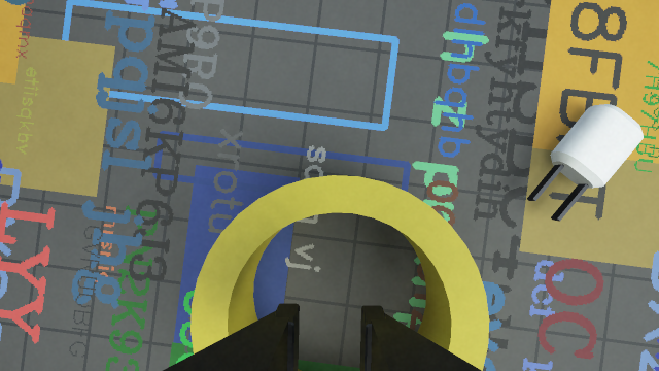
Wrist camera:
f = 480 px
- Range to the spot at pixel column 345, row 218? Answer in a sentence.
- Its depth is about 21.1 centimeters.
- i need the depth for the charger seen at column 591, row 152
Answer in a sentence.
- Its depth is about 18.8 centimeters.
- Work out how far the spot at pixel column 345, row 356 is from the charger seen at column 591, row 152. Tell me briefly.
- About 13.2 centimeters apart.
- distance camera the spot at pixel column 345, row 356
Tell me briefly.
- Roughly 21.1 centimeters.
- Next, the distance between the spot at pixel column 564, row 49 and the spot at pixel column 174, row 362. Tell me briefly.
- Looks like 21.9 centimeters.
- Next, the distance between the spot at pixel column 409, row 265 and the spot at pixel column 219, row 13. Answer in a sentence.
- The distance is about 13.9 centimeters.
